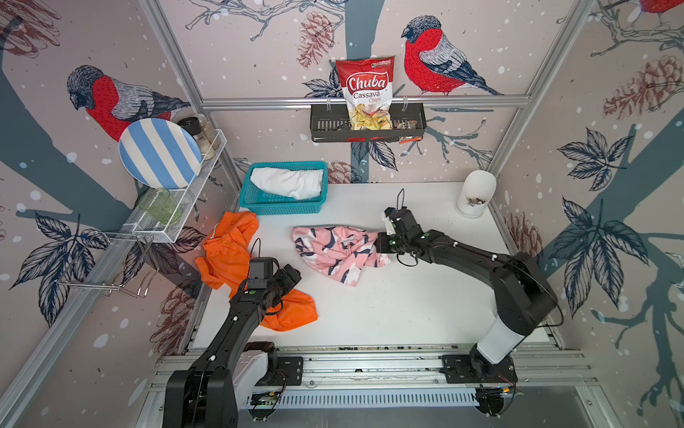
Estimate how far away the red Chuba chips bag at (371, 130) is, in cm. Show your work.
Physical size ≈ 13.6 cm
Opposite edges: (351, 131), (391, 128)
Size in pixels = √((391 - 351)² + (131 - 128)²) = 40 px
Focal length ≈ 260 px
Distance = focal length · physical size / size in pixels = 260 · 13.6 / 40 = 88.4 cm
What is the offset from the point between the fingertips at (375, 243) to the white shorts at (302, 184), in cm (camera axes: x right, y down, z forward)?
-30.1, -22.6, 23.5
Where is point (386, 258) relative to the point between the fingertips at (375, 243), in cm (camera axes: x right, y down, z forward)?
3.4, 5.0, -2.5
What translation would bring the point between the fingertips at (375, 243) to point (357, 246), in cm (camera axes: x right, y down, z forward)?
-6.4, 1.3, 1.0
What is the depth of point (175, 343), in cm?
83.3
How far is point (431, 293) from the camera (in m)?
0.92
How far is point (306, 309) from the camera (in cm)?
84.3
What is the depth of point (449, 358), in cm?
76.2
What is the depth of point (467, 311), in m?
0.86
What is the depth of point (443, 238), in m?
0.65
